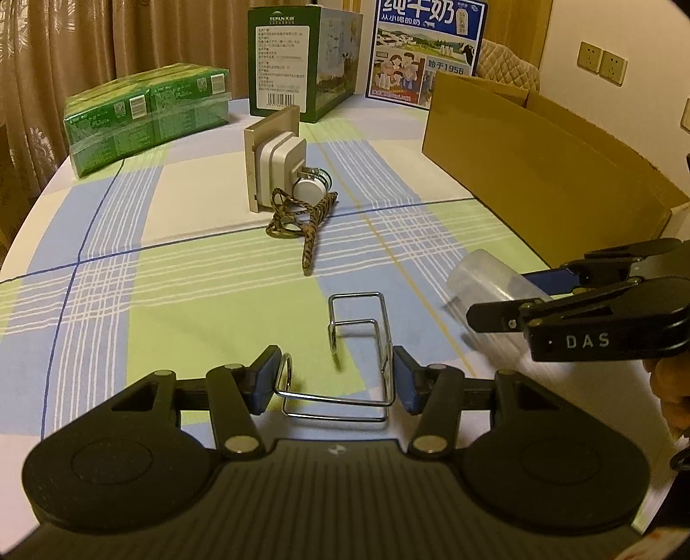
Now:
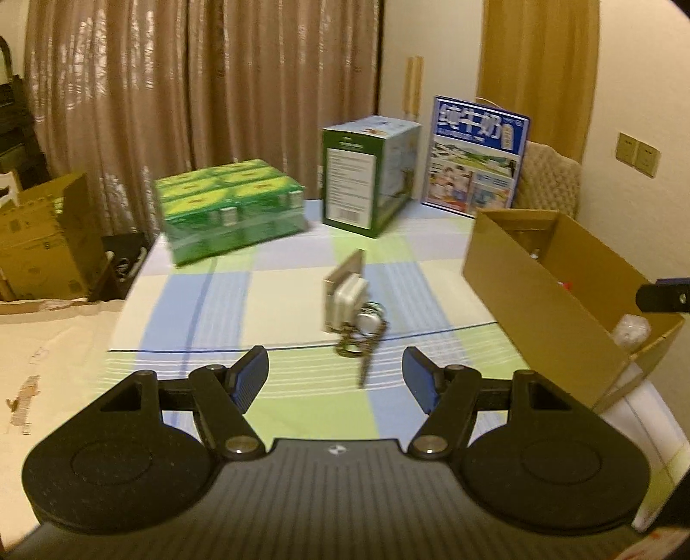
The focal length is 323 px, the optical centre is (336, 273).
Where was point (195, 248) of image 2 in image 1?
[99, 151]
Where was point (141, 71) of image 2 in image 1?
[63, 14]
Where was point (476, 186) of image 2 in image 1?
[428, 73]
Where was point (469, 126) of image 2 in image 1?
[418, 11]
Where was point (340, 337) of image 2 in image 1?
[272, 215]
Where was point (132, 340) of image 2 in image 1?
[21, 265]
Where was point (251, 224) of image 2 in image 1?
[165, 115]
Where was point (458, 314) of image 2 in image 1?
[426, 187]
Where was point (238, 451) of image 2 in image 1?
on the gripper
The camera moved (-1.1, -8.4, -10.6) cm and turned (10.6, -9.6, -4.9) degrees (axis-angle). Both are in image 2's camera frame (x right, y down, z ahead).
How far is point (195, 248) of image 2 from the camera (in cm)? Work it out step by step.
Match in image 1: (99, 151)
Lens distortion: too large to triangulate
Depth by eye ≈ 51.9 cm
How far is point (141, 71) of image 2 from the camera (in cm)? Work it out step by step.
Match in image 1: (63, 14)
Lens distortion: too large to triangulate
Depth by eye ≈ 105.8 cm
